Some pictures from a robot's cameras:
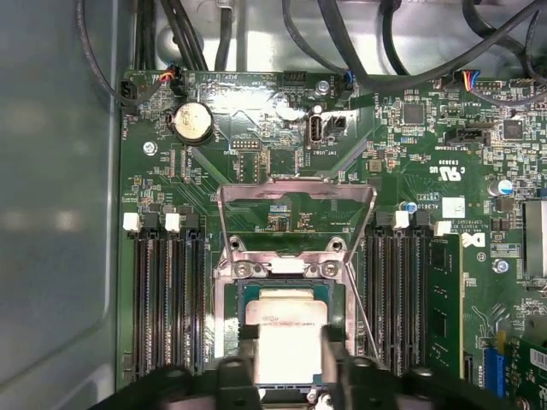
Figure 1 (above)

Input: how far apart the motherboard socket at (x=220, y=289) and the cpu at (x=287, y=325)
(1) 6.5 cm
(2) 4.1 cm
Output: 2
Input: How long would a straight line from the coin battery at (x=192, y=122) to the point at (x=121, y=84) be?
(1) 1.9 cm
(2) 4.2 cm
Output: 2
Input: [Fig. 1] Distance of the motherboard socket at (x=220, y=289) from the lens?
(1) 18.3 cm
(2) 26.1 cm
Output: 1
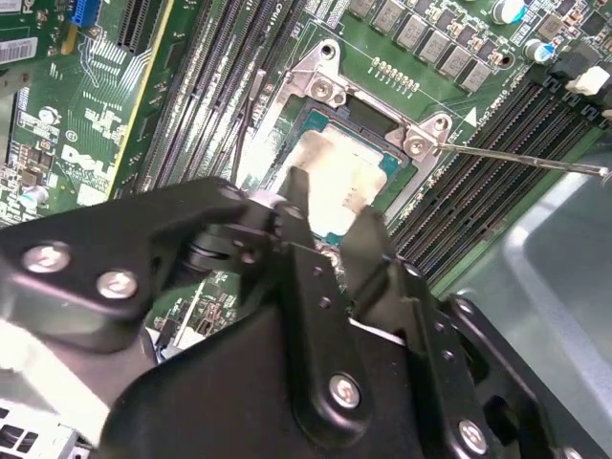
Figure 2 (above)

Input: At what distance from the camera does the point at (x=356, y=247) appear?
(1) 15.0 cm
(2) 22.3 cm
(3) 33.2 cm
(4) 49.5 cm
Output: 1
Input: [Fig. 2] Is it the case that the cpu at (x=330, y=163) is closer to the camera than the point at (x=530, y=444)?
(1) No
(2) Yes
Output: 1
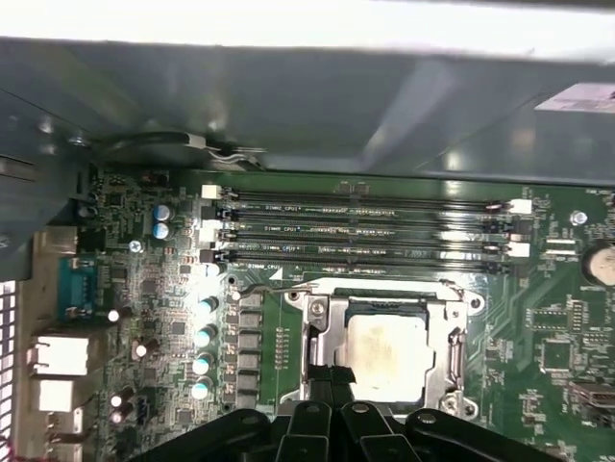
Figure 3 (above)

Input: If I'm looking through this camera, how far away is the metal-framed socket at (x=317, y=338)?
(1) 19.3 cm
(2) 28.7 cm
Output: 1
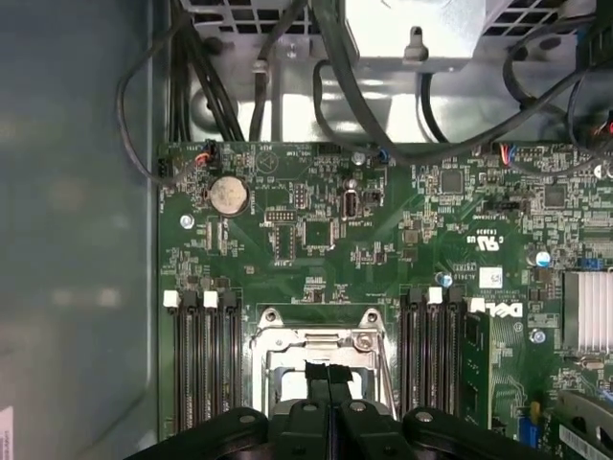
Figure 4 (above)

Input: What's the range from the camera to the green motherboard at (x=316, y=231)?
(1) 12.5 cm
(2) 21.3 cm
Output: 2
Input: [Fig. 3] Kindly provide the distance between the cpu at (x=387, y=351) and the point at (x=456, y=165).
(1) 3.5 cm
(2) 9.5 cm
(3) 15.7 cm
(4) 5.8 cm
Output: 2
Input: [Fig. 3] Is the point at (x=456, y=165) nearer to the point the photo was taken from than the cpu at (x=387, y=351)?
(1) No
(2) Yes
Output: 2
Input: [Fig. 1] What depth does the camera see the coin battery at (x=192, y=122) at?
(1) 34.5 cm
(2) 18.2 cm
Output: 2
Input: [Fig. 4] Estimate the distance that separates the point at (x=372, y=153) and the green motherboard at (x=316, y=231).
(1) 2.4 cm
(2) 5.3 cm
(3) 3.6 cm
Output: 2
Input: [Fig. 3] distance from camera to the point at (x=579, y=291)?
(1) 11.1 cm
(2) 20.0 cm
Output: 2
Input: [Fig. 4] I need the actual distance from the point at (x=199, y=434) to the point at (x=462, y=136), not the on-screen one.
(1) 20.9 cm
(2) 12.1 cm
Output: 1
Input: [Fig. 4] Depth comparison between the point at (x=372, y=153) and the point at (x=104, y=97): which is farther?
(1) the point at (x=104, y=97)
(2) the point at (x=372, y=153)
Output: 2
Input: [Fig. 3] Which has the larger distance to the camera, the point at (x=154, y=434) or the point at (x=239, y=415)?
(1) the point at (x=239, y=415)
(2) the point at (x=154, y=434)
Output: 2
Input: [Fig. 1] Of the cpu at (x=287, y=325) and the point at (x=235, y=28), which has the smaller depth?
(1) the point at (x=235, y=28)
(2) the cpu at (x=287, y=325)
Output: 2
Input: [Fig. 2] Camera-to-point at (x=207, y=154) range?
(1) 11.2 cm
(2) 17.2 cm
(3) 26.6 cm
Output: 2
